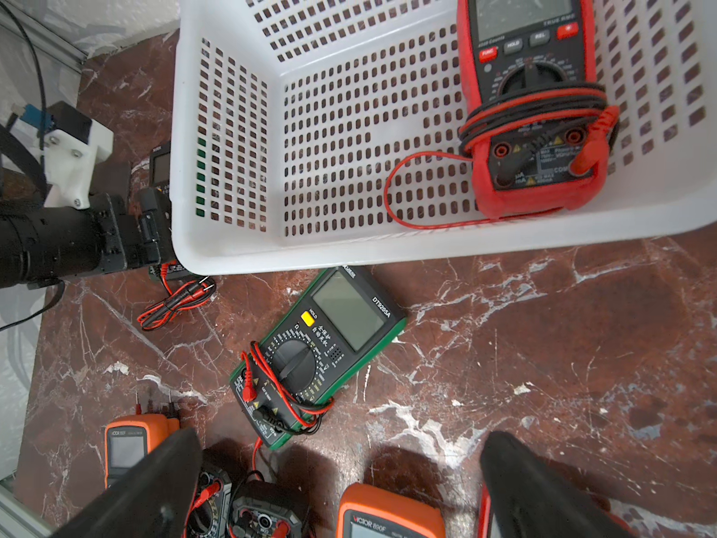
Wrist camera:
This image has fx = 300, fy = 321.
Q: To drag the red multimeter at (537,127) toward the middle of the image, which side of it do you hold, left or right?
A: Left.
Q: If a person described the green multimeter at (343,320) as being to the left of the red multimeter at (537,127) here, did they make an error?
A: No.
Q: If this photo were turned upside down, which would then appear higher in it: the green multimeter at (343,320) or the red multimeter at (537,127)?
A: The green multimeter.
